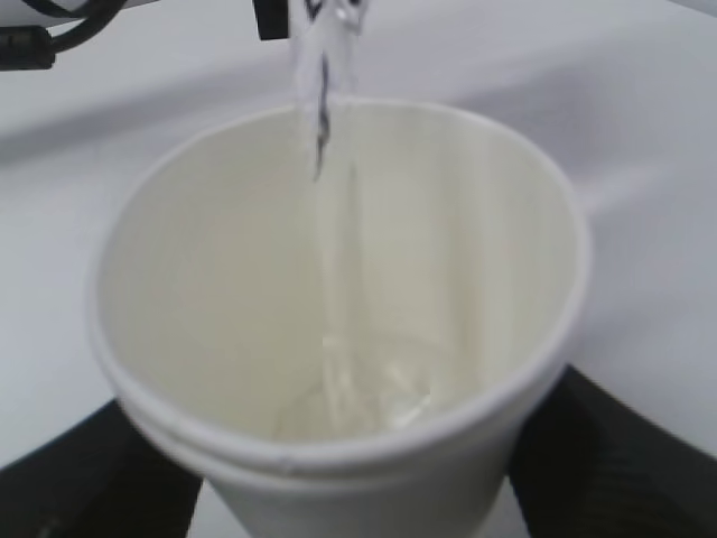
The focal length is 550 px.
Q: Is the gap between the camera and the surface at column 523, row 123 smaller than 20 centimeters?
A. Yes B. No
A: B.
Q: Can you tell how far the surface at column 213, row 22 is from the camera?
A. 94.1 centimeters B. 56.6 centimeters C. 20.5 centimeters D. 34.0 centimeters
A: B.
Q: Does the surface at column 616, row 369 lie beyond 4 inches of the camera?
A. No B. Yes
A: B.
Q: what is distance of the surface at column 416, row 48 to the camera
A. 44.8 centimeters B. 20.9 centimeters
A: A.
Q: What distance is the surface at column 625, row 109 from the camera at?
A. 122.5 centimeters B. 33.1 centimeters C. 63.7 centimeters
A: B.
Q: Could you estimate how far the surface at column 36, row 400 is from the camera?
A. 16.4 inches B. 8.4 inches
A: B.
